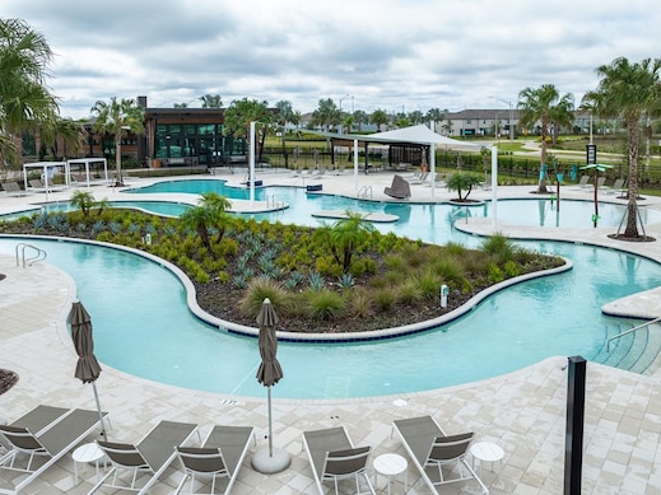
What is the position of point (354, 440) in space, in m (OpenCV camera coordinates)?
(0.31, 2.53, 7.74)

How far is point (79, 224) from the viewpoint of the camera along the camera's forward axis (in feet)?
74.3

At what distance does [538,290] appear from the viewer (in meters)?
15.4

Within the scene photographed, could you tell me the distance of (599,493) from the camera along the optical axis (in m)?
6.77

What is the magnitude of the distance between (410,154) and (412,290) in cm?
3794

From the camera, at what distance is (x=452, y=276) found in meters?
14.9

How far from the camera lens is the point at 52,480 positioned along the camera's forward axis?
6.86 metres

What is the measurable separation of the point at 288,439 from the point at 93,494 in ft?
8.01

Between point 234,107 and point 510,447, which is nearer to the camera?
point 510,447

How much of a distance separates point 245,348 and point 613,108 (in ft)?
50.9

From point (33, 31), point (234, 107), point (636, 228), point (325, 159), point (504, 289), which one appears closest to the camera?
point (33, 31)

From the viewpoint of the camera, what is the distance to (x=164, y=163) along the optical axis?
50.2 m

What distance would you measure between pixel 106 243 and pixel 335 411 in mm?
14626

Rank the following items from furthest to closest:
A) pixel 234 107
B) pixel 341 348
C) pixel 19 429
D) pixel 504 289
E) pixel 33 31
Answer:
1. pixel 234 107
2. pixel 504 289
3. pixel 341 348
4. pixel 33 31
5. pixel 19 429

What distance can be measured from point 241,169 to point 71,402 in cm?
4108

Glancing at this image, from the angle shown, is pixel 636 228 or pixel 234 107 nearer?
pixel 636 228

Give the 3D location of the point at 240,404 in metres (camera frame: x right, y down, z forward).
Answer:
(-1.36, 2.35, 8.81)

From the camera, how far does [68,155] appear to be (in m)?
49.5

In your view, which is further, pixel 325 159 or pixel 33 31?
pixel 325 159

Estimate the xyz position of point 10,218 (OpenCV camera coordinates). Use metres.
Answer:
(-14.70, -1.35, 26.21)

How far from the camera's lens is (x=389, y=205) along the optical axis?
99.8 ft

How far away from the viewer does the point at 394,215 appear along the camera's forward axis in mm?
26758

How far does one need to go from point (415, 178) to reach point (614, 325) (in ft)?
91.4
